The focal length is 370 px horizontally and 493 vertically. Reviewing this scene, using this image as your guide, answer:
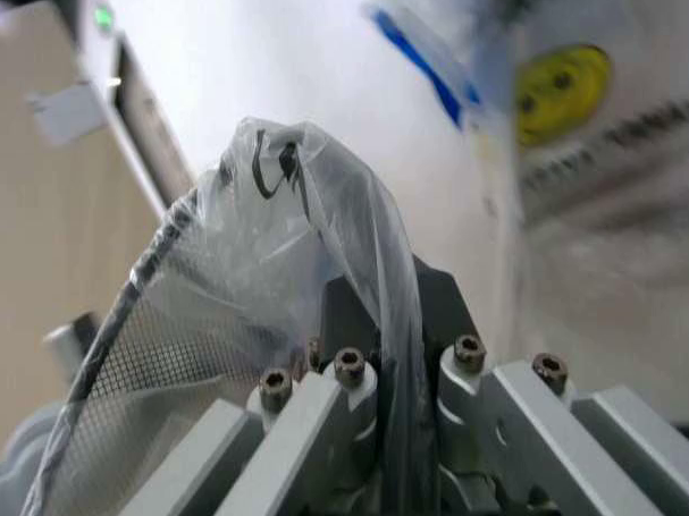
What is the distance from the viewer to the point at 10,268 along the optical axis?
1.608m

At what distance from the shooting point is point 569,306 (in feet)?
1.410

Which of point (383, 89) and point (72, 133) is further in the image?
point (72, 133)

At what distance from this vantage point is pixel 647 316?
38.5cm

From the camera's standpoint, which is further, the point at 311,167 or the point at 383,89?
the point at 383,89

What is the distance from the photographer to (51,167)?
68.80 inches

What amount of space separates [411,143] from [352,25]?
143mm

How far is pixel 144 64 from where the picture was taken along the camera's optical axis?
89.9 cm

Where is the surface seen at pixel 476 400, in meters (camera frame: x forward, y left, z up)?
(0.089, -0.032, -0.026)

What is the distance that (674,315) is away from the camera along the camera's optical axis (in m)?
0.370

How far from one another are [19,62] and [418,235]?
6.984ft

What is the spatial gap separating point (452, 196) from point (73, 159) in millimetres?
2035

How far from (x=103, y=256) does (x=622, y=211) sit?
84.51 inches

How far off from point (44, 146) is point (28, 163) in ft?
0.313

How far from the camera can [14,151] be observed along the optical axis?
5.409ft

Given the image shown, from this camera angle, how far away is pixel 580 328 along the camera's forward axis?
0.434 meters

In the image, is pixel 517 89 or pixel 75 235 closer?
pixel 517 89

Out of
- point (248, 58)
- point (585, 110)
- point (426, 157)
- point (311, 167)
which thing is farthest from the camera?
point (248, 58)

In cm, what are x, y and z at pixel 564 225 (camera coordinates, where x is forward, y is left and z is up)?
(39.9, -23.8, 2.7)

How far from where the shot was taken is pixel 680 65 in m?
0.301

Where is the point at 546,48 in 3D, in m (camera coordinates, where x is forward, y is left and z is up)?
(0.362, -0.198, 0.154)

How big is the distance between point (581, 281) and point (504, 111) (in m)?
0.166

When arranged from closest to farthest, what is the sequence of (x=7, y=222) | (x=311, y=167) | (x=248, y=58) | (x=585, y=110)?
(x=311, y=167)
(x=585, y=110)
(x=248, y=58)
(x=7, y=222)
